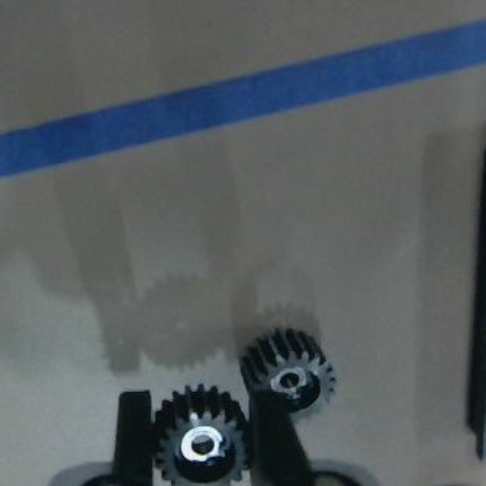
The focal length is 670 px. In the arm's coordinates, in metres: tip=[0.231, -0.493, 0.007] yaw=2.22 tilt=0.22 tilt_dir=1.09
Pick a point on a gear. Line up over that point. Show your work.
Gear: pixel (199, 427)
Where the gripper would land: (199, 432)
Offset right in the image ≈ -0.002 m
Offset up in the image ≈ 0.008 m
Image right, in the arm's axes = (cos(yaw), sin(yaw)) = (cos(2.22), sin(2.22)) = (-0.605, 0.797)
Image up, in the arm's axes = (-sin(yaw), cos(yaw)) = (-0.797, -0.605)
Move = offset right × image right + offset up × image up = -0.002 × (-0.605, 0.797) + 0.008 × (-0.797, -0.605) = (-0.005, -0.006) m
New position = tip + move = (0.231, -0.493) + (-0.005, -0.006) = (0.226, -0.499) m
Distance to move = √((-0.005)² + (-0.006)²) = 0.008 m
Lined up to begin with (within 0.02 m)? 0.008 < 0.02, so yes
